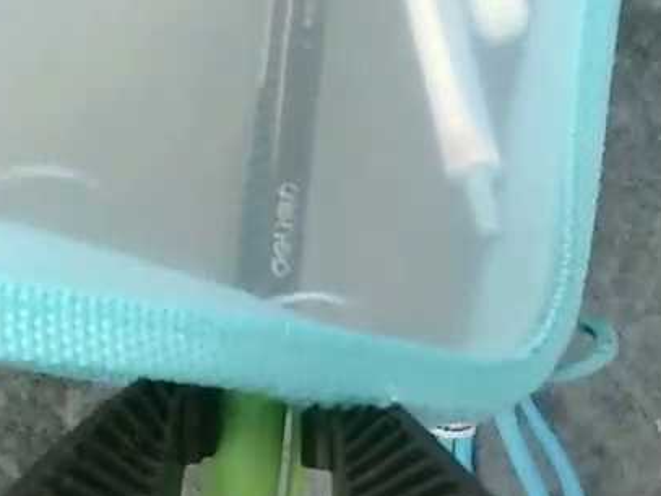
Does the point at (642,448) lie beyond 50 cm of the camera? True or false? Answer: false
i need the depth for the point at (21,353) Answer: 8.9 cm
Would you say the point at (572,379) lies more than 50 cm from where the camera is? True or false? Answer: false
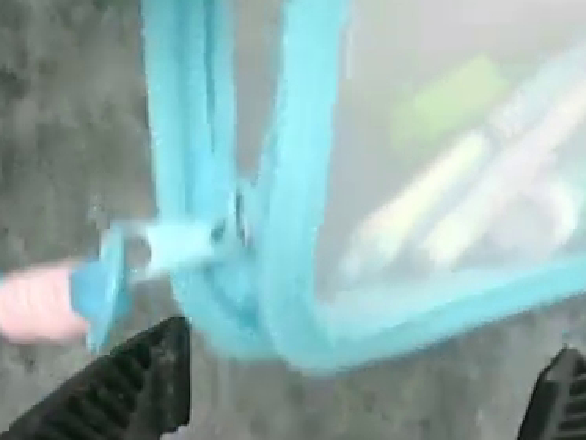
Does the point at (583,223) lie beyond 10 cm of the camera? True or false? Answer: true
i need the depth for the point at (497,396) Answer: 23.7 cm
Would you say the point at (354,205) lies more than 8 cm from where the camera is? True or false? Answer: true
